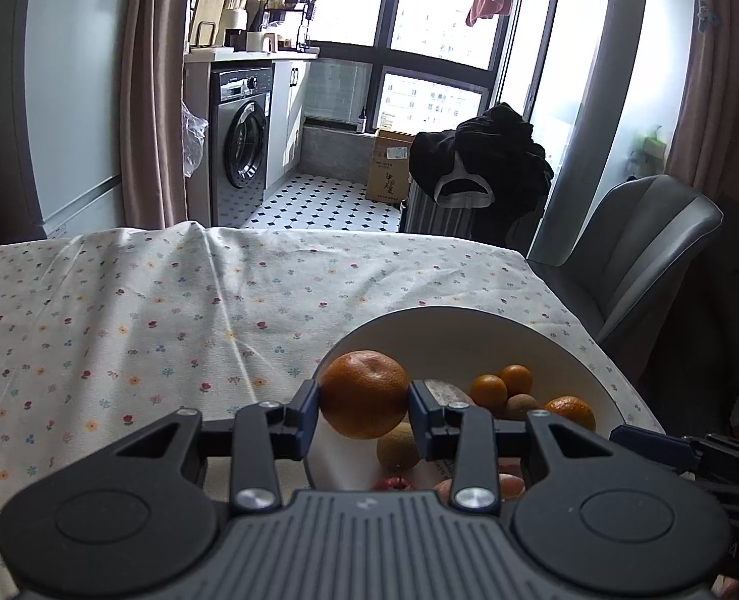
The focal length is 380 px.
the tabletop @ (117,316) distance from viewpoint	24.2 cm
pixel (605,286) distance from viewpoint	95.1 cm
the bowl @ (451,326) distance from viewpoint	26.3 cm
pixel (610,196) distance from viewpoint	94.4 cm
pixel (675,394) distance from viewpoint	84.6 cm
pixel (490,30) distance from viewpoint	196.5 cm
